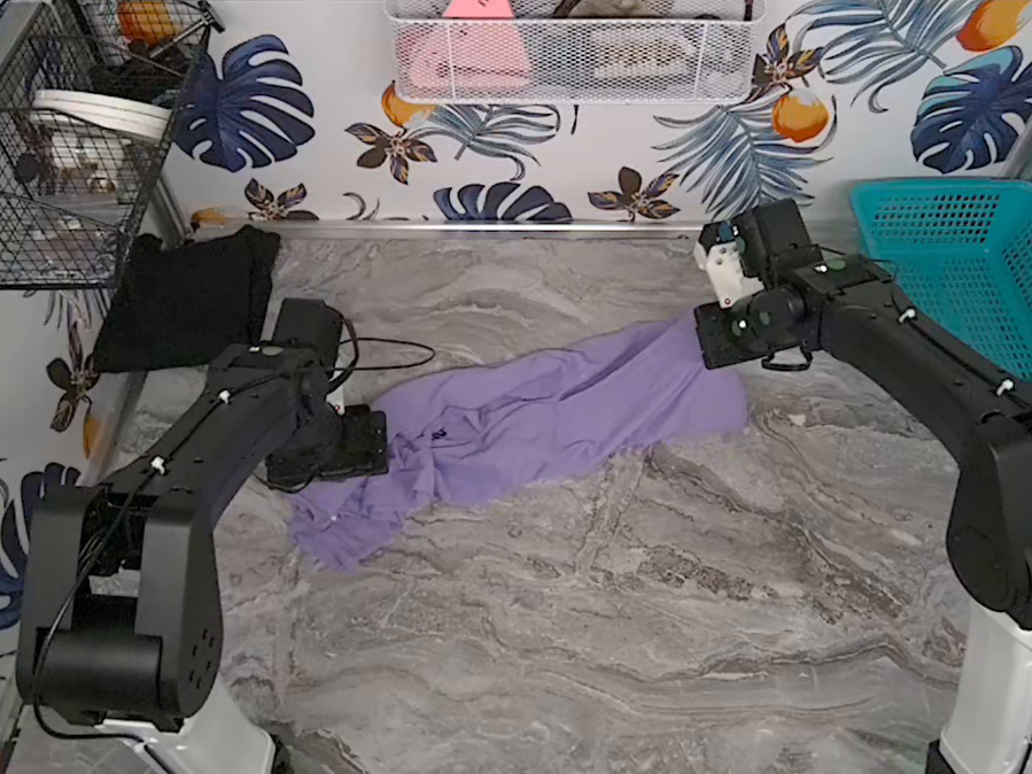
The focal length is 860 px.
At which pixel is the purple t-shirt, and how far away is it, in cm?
(456, 435), 102.0 cm
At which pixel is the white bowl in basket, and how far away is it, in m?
(111, 114), 0.814 m
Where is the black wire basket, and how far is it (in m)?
(37, 173), 0.948 m
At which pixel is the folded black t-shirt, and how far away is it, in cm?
(211, 285), 113.8 cm
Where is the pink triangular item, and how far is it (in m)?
(478, 46), 0.883 m
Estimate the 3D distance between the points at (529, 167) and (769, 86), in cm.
33.6
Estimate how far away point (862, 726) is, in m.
0.828
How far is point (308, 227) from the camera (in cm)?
128.5
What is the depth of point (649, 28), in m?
0.943
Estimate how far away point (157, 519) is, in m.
0.479
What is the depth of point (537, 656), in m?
0.869
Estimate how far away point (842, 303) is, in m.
0.672
